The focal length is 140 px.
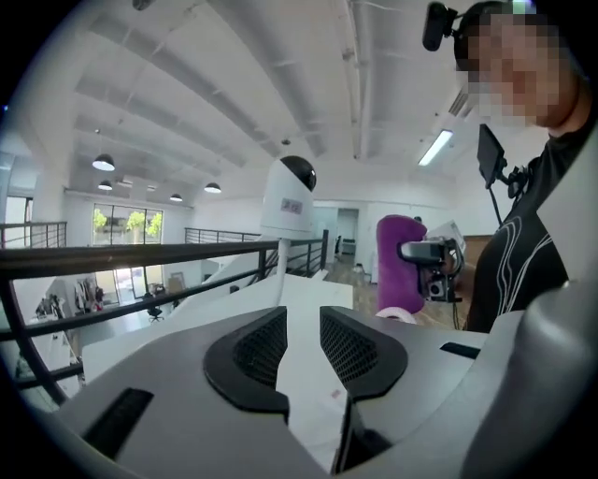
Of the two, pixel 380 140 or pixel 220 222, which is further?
pixel 220 222

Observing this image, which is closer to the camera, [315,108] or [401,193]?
[315,108]

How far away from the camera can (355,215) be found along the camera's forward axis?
633.7 cm

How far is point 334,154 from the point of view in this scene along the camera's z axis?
14.176 feet

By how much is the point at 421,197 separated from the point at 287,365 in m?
4.996

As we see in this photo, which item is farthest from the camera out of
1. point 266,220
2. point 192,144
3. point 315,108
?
point 192,144

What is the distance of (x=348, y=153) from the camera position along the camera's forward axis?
416.3 centimetres

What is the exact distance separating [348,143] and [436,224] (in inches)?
140.68

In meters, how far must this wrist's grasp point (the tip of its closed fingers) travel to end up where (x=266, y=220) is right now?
0.121

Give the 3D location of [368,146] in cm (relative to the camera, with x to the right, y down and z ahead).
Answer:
(181.7, -262.6, 343.4)

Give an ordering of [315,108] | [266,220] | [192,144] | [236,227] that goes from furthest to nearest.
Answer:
[236,227] → [192,144] → [315,108] → [266,220]

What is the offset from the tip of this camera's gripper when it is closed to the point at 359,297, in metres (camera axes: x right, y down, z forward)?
(1.125, 1.190, 2.612)

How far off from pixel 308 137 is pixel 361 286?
4325mm

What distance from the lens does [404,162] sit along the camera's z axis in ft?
11.815

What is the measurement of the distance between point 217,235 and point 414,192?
8107 mm

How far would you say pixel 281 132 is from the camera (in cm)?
357.5

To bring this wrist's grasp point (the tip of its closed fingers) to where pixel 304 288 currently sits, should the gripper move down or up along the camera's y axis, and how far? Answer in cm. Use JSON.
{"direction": "down", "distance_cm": 30.9}

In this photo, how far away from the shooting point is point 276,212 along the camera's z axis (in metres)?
0.177

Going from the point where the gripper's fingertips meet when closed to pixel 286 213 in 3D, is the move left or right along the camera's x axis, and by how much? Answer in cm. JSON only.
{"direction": "left", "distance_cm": 3.1}

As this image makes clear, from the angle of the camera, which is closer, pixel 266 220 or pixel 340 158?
pixel 266 220

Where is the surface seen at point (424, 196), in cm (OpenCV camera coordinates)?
(359.7, -124.6, 342.6)

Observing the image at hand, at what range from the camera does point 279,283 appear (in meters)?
0.214

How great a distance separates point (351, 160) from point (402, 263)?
5.001 metres

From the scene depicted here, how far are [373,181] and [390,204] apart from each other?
873 mm

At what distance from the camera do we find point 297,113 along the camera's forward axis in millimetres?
2726

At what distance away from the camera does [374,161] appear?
152.62 inches

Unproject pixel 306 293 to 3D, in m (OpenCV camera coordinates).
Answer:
(0.008, 0.370, 0.916)
